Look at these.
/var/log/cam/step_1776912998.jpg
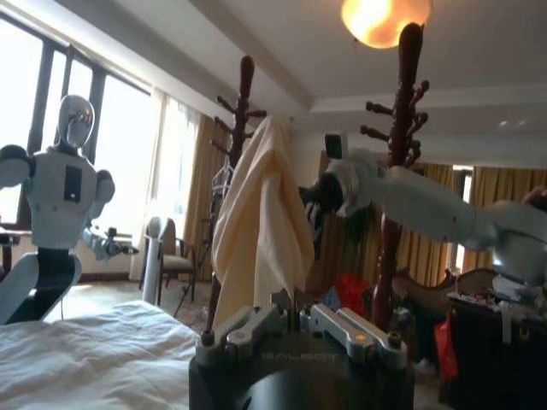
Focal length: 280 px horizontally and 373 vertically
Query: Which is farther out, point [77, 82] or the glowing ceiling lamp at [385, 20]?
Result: point [77, 82]
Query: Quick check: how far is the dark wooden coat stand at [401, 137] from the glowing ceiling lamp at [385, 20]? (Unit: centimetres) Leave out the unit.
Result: 100
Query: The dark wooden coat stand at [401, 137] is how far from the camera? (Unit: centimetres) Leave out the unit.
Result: 109
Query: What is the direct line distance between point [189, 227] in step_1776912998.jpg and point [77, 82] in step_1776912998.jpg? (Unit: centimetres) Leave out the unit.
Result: 230
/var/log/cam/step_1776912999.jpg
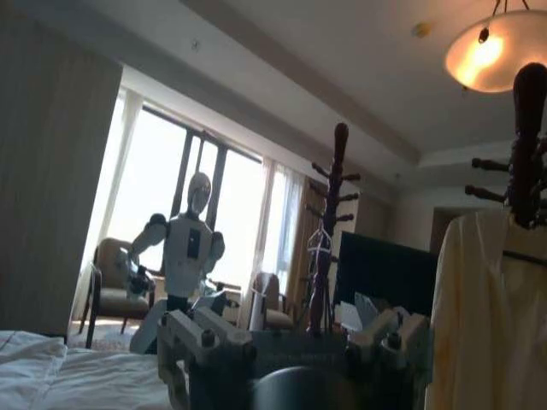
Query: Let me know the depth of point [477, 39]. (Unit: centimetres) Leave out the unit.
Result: 154
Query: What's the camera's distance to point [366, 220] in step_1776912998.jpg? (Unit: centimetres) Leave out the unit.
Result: 522
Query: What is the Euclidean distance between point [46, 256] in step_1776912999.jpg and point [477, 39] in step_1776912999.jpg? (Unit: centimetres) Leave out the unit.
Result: 364
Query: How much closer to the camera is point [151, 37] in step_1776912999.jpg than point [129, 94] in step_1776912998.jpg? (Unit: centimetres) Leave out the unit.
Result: 147
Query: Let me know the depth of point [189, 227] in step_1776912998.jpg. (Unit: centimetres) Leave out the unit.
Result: 504
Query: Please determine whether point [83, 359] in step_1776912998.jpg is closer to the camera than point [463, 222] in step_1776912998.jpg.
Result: no
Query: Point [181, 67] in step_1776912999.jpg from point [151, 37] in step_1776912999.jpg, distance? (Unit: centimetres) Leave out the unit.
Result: 41
